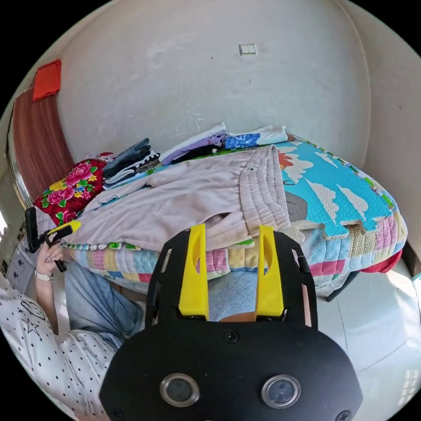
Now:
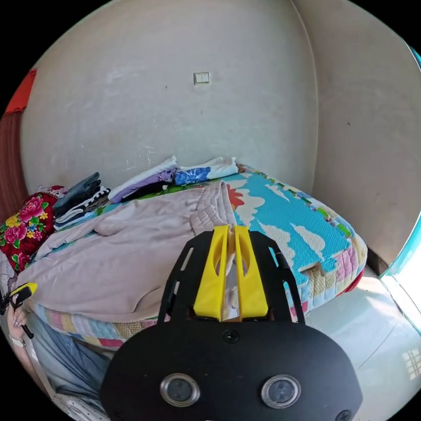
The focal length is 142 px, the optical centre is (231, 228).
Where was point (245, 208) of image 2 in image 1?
[294, 168]
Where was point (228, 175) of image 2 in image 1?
[277, 142]
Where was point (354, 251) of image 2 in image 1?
[394, 225]
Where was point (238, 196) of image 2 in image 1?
[287, 159]
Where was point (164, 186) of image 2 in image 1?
[214, 150]
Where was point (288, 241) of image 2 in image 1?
[333, 198]
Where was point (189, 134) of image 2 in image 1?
[238, 102]
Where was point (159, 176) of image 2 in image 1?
[209, 140]
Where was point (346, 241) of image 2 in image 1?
[388, 210]
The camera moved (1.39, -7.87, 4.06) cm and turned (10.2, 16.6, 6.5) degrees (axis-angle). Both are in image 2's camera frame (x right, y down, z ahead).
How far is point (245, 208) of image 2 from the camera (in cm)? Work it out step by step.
Match in image 1: (294, 168)
Lens distortion: too large to triangulate
Depth ≈ 54.1 cm
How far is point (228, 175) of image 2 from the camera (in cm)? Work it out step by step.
Match in image 1: (277, 142)
Lens distortion: too large to triangulate
Depth ≈ 101.7 cm
